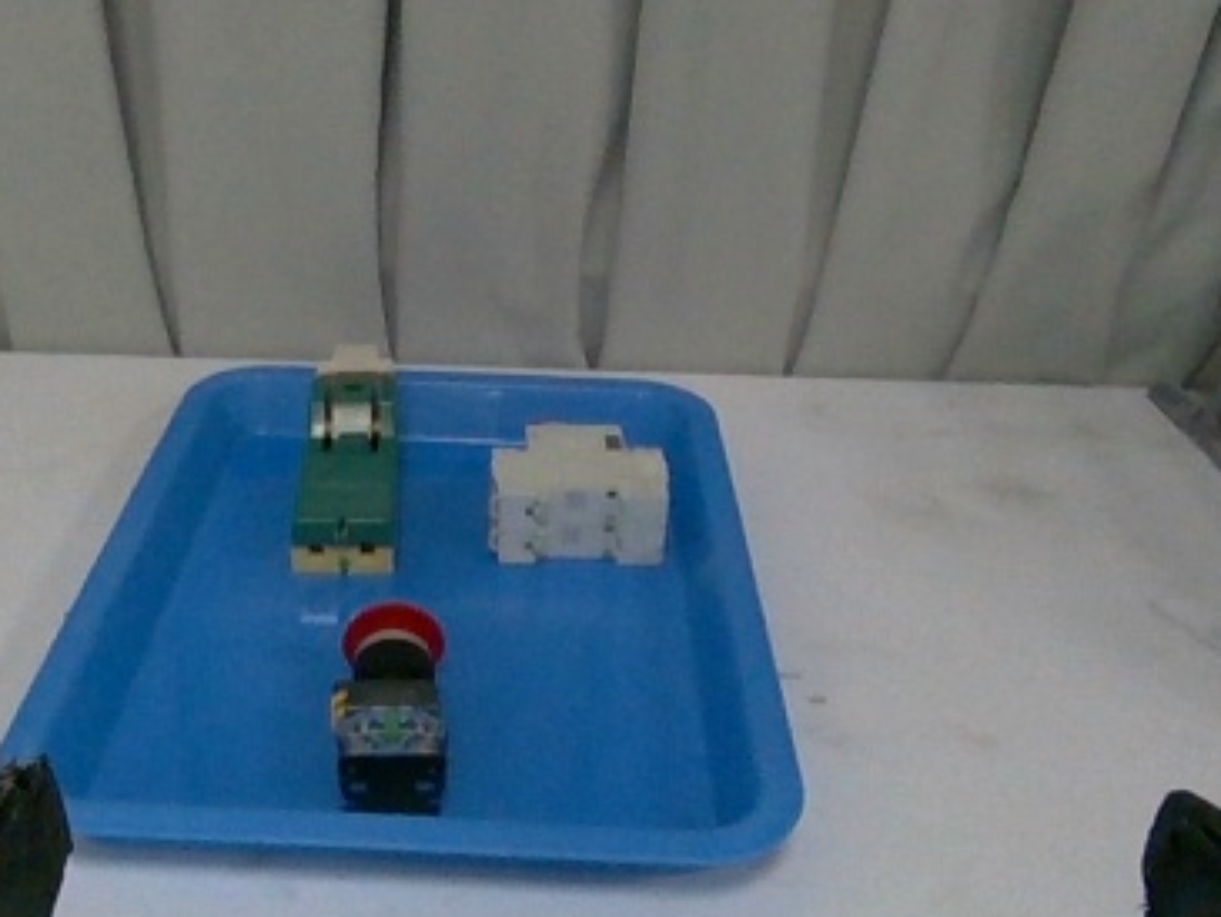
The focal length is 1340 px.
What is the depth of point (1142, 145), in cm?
67.1
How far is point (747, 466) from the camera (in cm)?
68.3
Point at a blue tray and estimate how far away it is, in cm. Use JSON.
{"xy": [613, 694], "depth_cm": 52.2}
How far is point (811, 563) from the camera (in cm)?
60.4
